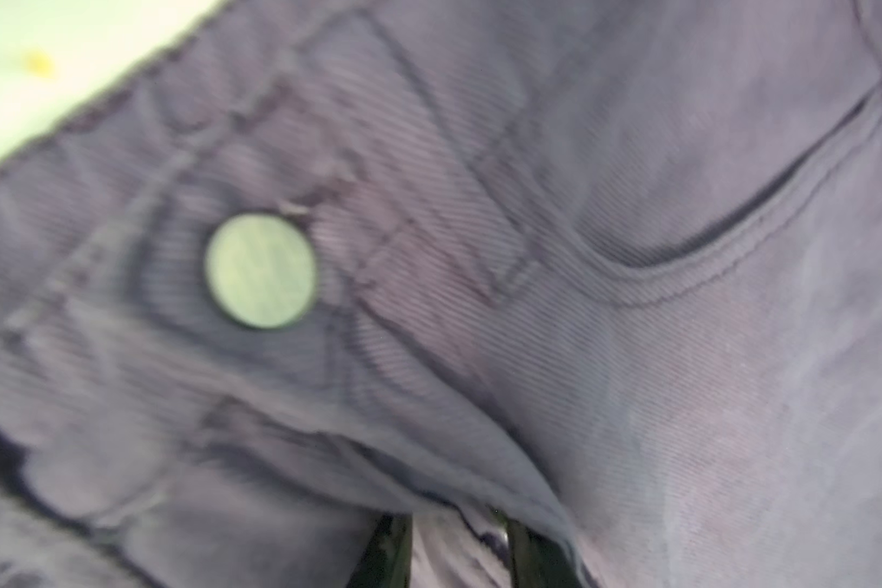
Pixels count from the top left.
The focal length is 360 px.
A point further along the ray from the pocket slit at pixel 739,219 past the pale button at pixel 260,270 lies on which side of the pale button at pixel 260,270, left or right? left
To slide the pocket slit at pixel 739,219 to the horizontal centre of the photo, which way should it move, right or left? left
